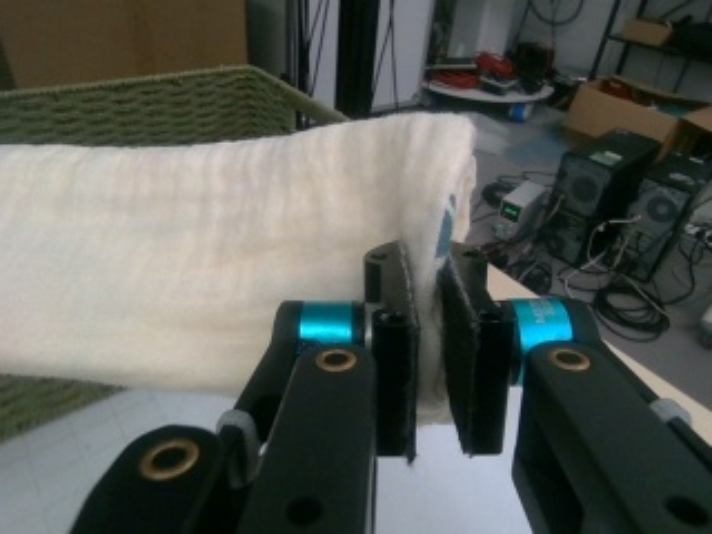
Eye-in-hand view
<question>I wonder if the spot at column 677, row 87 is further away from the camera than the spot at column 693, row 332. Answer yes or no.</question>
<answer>yes</answer>
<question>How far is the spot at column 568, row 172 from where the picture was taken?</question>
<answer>approx. 150cm</answer>
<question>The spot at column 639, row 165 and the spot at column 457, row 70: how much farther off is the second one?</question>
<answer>approx. 122cm</answer>
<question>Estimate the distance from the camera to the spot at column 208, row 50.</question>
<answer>approx. 164cm</answer>
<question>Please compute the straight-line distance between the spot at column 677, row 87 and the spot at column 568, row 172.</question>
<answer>approx. 182cm</answer>
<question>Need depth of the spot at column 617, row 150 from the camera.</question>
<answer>approx. 152cm</answer>
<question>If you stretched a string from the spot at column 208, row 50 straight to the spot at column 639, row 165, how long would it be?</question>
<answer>approx. 148cm</answer>
